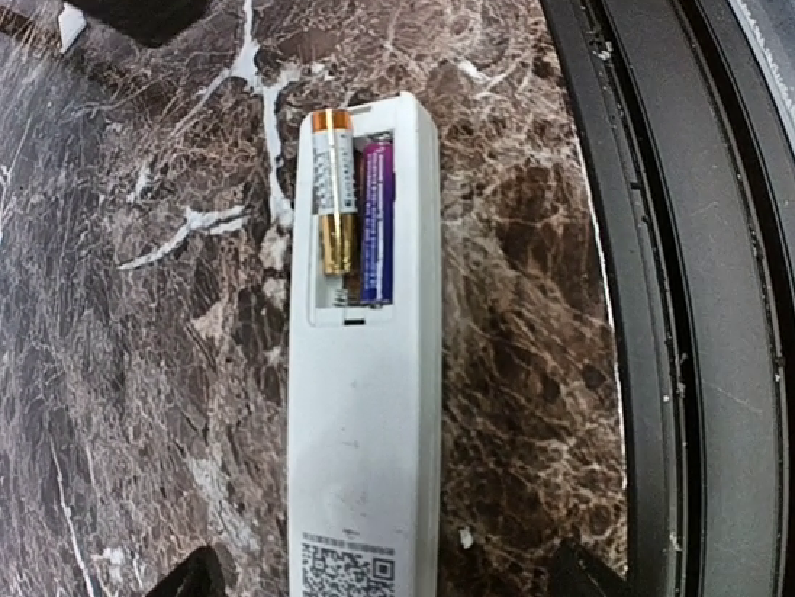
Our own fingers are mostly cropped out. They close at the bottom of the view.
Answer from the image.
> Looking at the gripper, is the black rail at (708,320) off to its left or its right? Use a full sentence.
To bring the tool in line with the black rail at (708,320), nudge it right.
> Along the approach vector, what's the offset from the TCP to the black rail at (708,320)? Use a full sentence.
The approach-axis offset between the TCP and the black rail at (708,320) is 3.0 centimeters.
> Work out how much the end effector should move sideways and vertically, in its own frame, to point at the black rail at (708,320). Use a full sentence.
In the gripper's own frame, pointing the fingers straight at the black rail at (708,320) calls for a shift of 7.7 centimeters to the right and 4.3 centimeters up.
